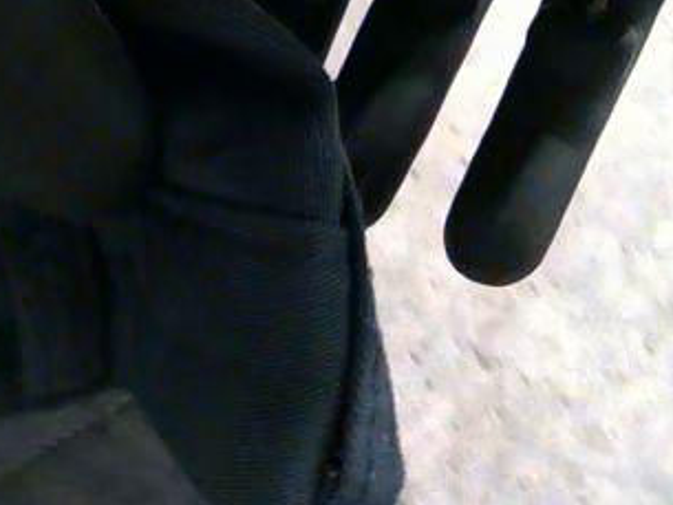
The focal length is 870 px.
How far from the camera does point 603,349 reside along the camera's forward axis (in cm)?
66.7

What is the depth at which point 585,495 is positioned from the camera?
618 mm

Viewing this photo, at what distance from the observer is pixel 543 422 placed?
0.632m

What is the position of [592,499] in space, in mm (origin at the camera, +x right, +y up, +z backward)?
(173, -169, -617)

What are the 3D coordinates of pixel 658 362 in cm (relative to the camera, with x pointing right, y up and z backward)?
(23.5, -8.1, -67.3)

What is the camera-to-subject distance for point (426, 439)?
1.993 feet

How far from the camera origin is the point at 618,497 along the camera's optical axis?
0.622 meters

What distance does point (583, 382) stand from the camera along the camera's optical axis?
652 mm

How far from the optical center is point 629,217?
28.43 inches

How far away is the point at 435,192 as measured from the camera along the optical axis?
690 mm

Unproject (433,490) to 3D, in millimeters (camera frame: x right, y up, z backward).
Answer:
(63, -159, -593)

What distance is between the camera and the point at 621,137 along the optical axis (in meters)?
0.755
